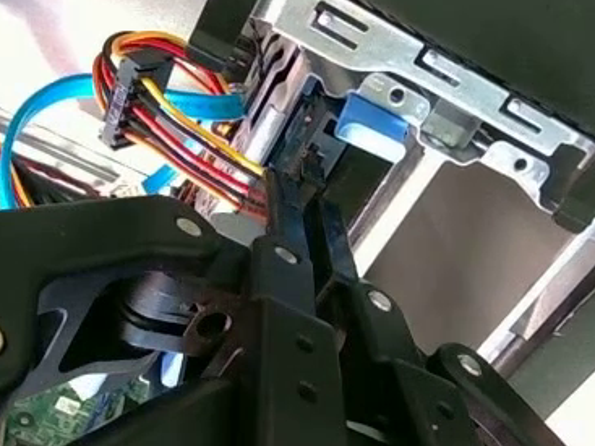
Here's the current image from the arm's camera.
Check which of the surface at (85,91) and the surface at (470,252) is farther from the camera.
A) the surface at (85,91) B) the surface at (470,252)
B) the surface at (470,252)
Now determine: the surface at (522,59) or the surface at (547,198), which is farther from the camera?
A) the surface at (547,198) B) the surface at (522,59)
A) the surface at (547,198)
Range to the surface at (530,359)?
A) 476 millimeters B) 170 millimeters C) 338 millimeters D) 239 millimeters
B) 170 millimeters
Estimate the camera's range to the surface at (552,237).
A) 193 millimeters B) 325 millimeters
A) 193 millimeters
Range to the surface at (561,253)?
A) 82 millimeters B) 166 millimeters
B) 166 millimeters
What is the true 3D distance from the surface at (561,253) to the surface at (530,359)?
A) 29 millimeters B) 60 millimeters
A) 29 millimeters
